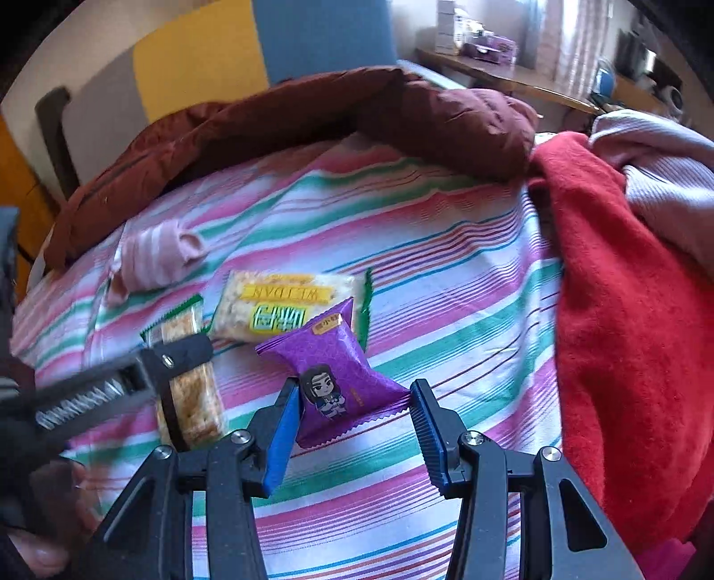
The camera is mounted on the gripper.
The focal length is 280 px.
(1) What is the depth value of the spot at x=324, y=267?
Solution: 19.3cm
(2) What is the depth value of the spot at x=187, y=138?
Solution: 23.2cm
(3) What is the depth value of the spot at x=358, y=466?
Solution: 13.0cm
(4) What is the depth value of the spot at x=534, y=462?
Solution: 6.5cm
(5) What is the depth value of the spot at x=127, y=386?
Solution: 7.0cm
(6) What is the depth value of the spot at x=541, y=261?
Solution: 16.0cm
